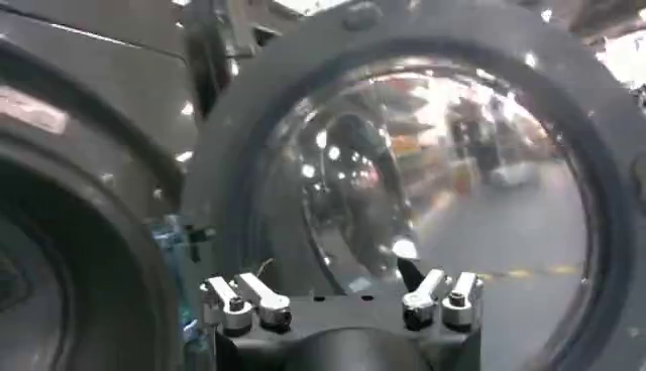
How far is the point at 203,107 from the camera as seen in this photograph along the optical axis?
50.9 cm

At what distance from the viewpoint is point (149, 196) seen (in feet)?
1.271

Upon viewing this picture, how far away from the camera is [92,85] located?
368 mm

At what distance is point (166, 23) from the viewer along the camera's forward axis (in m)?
0.482

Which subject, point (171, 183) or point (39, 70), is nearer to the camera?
point (39, 70)

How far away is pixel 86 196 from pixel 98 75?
0.146 metres

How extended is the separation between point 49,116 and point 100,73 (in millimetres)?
89

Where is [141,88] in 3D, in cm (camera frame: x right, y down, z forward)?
(-23.3, -13.0, 42.3)

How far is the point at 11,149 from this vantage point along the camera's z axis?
29.3 centimetres

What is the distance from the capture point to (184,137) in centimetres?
46.0

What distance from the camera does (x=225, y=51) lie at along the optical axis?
0.588 meters

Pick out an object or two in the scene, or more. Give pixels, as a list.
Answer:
- dryer door (424, 171)

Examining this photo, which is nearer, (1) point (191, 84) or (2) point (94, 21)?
(2) point (94, 21)

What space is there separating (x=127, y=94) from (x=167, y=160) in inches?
3.63

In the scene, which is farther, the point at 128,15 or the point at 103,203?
the point at 128,15

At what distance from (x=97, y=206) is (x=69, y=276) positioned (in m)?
0.080

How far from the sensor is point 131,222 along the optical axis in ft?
1.166

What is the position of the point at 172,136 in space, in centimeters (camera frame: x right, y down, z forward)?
(-20.2, -7.1, 44.2)
